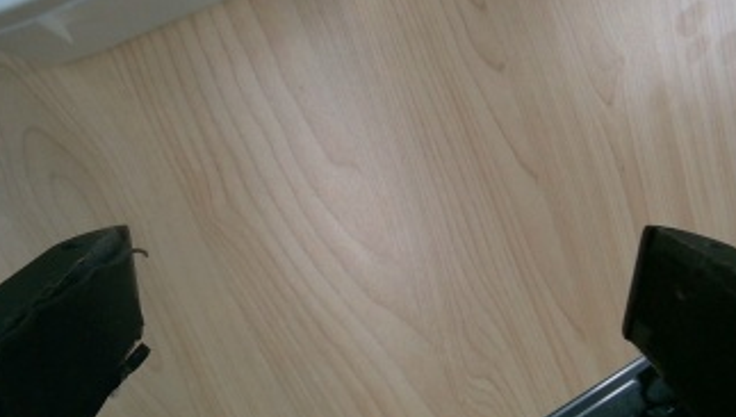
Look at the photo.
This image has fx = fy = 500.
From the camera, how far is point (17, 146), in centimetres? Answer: 20.0cm
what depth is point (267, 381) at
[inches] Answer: 10.0in
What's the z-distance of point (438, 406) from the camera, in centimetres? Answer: 29.1cm
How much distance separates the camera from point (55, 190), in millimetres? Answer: 208mm
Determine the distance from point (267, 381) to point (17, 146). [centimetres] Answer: 16.0cm
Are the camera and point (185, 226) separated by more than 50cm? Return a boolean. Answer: False
